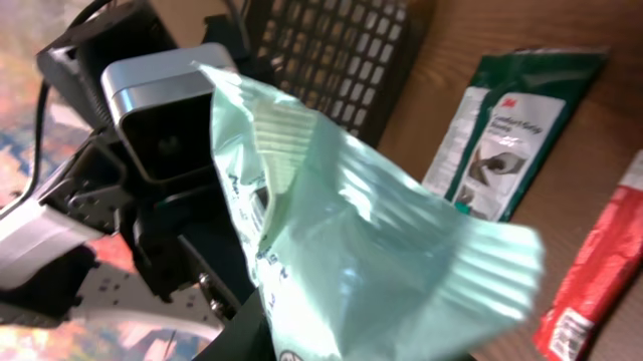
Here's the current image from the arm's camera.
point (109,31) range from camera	6.3 in
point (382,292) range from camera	2.5 in
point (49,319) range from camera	13.7 in
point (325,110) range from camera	20.6 in
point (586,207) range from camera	8.8 in
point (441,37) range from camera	18.5 in
